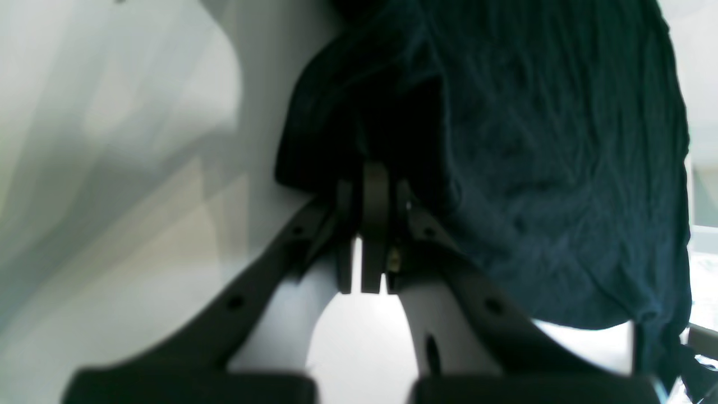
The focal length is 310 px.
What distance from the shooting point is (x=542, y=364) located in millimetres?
51

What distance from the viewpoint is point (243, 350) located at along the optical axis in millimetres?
53

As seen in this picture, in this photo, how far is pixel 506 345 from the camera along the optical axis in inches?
2.12

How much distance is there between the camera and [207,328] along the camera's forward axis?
5.6 cm
